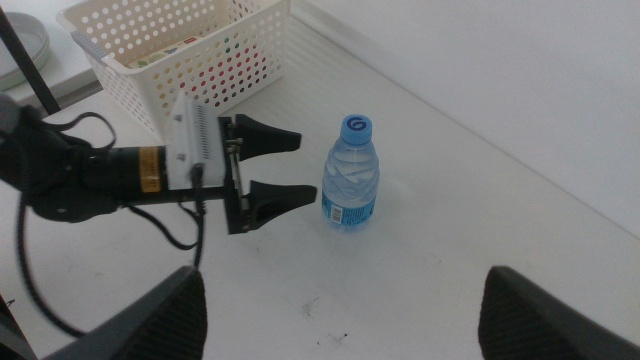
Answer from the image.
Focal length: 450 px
If the arm's fingers were set just wide enough for the cap located at (356, 130), would they be too wide for the bottle located at (352, 170)?
A) yes
B) no

B

If the bottle located at (352, 170) were laid flat and centered on top of the cap located at (356, 130), would it overhang the edges?
A) yes
B) no

A

